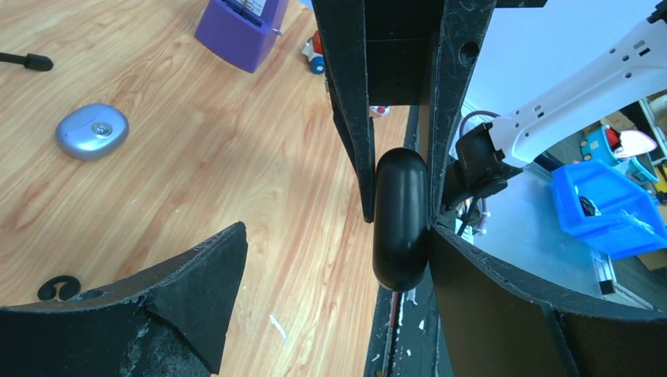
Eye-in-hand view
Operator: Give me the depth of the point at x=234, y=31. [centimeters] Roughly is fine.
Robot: 45 cm from the camera.
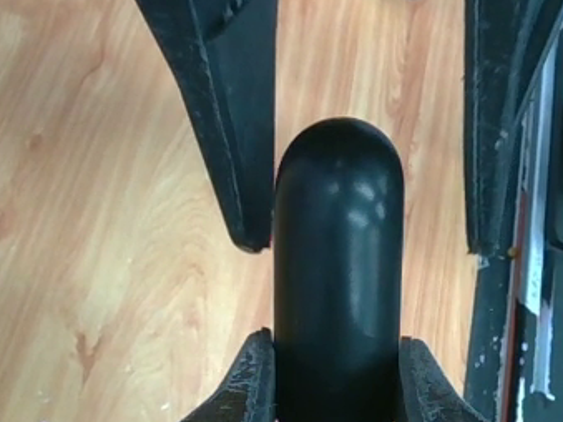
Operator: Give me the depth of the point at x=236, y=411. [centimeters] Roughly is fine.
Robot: 10 cm from the camera.
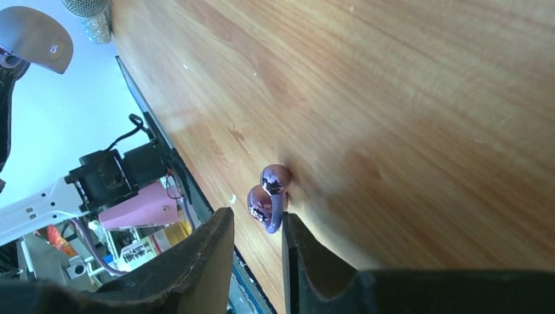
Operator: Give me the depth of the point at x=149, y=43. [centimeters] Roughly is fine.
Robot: 33 cm from the camera.
